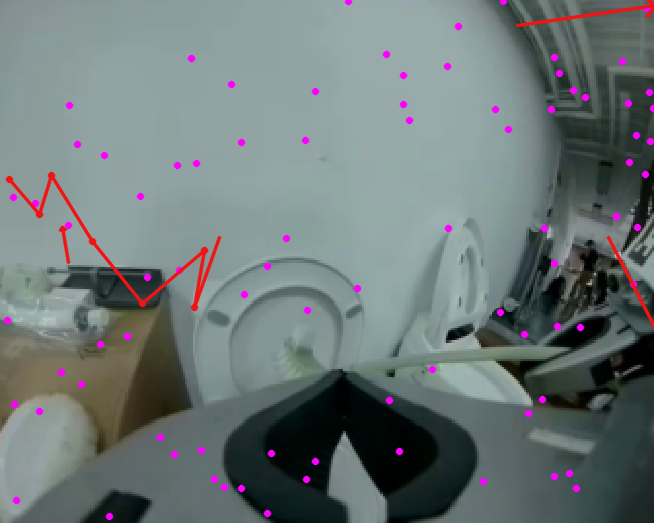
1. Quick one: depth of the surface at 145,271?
About 17.3 in.
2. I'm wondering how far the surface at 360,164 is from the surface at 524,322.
About 88.0 in.
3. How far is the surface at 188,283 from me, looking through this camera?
About 20.4 in.
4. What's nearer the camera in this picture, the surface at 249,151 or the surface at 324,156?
The surface at 249,151.
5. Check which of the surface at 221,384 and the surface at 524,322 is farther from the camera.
The surface at 524,322.
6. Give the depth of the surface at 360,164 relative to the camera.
About 24.5 in.
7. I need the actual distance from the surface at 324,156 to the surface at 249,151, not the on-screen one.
About 8.3 in.
